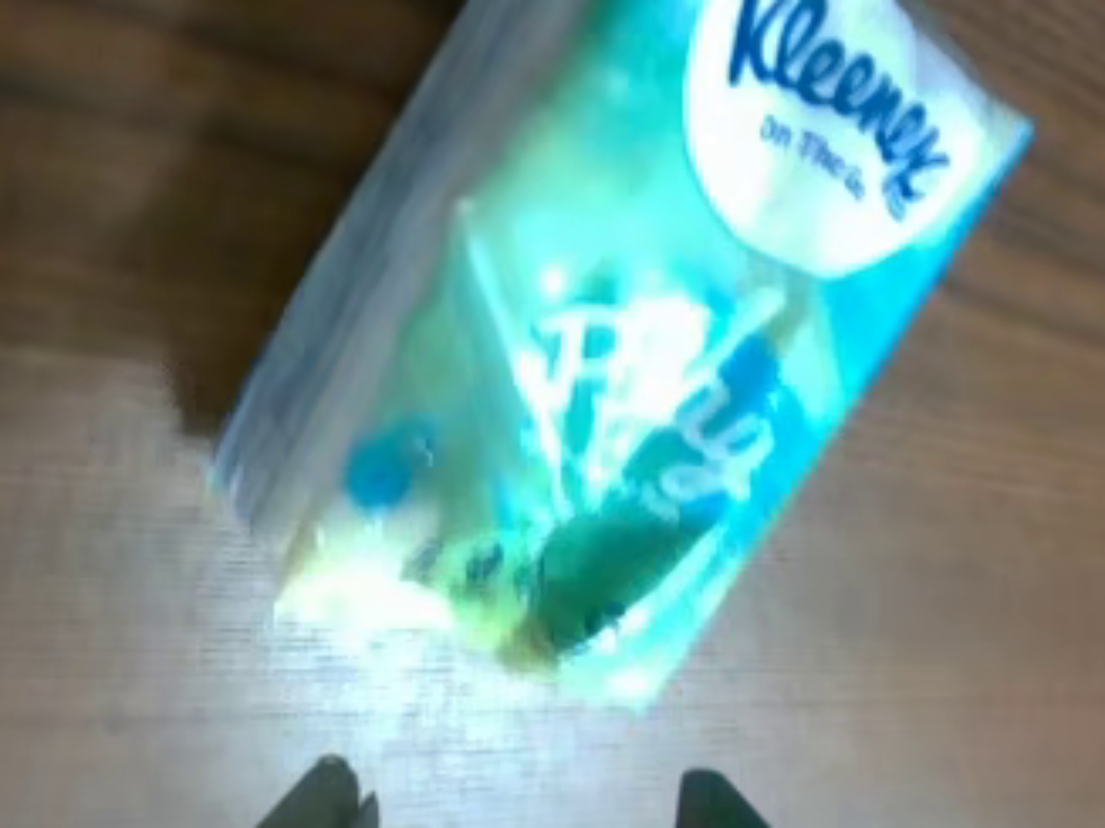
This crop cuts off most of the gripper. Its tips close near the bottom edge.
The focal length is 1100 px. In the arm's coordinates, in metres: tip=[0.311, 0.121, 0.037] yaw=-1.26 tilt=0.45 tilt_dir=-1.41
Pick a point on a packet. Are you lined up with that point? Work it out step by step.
Packet: at (697, 157)
Spot straight below the gripper: (346, 550)
Offset right in the image ≈ 0.023 m
Offset up in the image ≈ 0.052 m
Image right, in the arm's axes = (cos(yaw), sin(yaw)) = (cos(-1.26), sin(-1.26)) = (0.306, -0.952)
Image up, in the arm's axes = (-sin(yaw), cos(yaw)) = (0.952, 0.306)
Move = offset right × image right + offset up × image up = 0.023 × (0.306, -0.952) + 0.052 × (0.952, 0.306) = (0.057, -0.006) m
New position = tip + move = (0.311, 0.121) + (0.057, -0.006) = (0.368, 0.115) m
Length of the move = √(0.057² + (-0.006)²) = 0.057 m
Lined up (within 0.02 m)? 0.057 ≥ 0.02, so no
